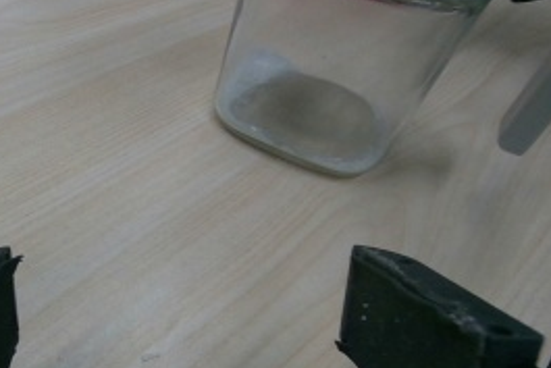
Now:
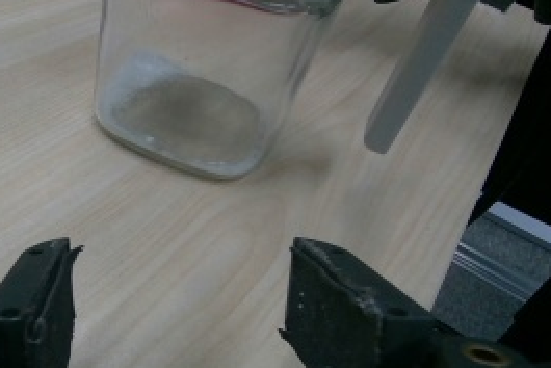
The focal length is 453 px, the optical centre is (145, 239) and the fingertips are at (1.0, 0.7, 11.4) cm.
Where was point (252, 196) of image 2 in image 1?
[371, 193]
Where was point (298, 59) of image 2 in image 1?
[437, 59]
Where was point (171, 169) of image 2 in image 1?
[290, 164]
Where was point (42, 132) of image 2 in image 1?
[166, 124]
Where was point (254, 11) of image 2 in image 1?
[390, 9]
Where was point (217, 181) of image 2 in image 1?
[335, 178]
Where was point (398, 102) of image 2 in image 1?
[543, 103]
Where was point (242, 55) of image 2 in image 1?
[371, 53]
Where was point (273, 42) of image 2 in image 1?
[406, 41]
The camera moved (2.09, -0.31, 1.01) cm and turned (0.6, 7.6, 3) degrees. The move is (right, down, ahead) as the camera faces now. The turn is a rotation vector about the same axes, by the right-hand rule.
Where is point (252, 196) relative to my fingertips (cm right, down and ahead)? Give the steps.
Same point in image 1: (371, 193)
Lens distortion: small
Without the rotation = (371, 193) rotated by (-0.6, -7.6, -3) degrees = (298, 191)
Disparity in x = 298 - 252 = 46 px
Pixels from centre = 298 - 145 = 153 px
Depth = (focal length × move right - pixels from centre × move ahead) / disparity = (453 × 2.09 - 153 × 1.01) / 46 = (946.77 - 154.53) / 46 = 792.24 / 46 = 17.2 cm
Right of the camera = (x - centre x) × depth / focal length = (252 - 145) × 17.2 / 453 = 4.1 cm
Down from the camera = (y - centre y) × depth / focal length = (196 - 239) × 17.2 / 453 = -1.6 cm
From the fingertips = (right, down, depth) - fingertips = (4.1, -1.6, 17.2) - (1.0, 0.7, 11.4) = (3.1, -2.3, 5.8) cm
If I closed now, would that point be between the fingertips? no
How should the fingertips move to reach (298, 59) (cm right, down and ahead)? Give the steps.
Same point in image 1: (437, 59)
Lens distortion: small
Without the rotation = (437, 59) rotated by (-0.6, -7.6, -3) degrees = (349, 64)
Disparity in x = 349 - 298 = 51 px
Pixels from centre = 349 - 145 = 204 px
Depth = (focal length × move right - pixels from centre × move ahead) / disparity = (453 × 2.09 - 204 × 1.01) / 51 = (946.77 - 206.04) / 51 = 740.73 / 51 = 14.5 cm
Right of the camera = (x - centre x) × depth / focal length = (298 - 145) × 14.5 / 453 = 4.9 cm
Down from the camera = (y - centre y) × depth / focal length = (59 - 239) × 14.5 / 453 = -5.8 cm
From the fingertips = (right, down, depth) - fingertips = (4.9, -5.8, 14.5) - (1.0, 0.7, 11.4) = (3.9, -6.5, 3.1) cm
If I closed now, would that point be between the fingertips? no
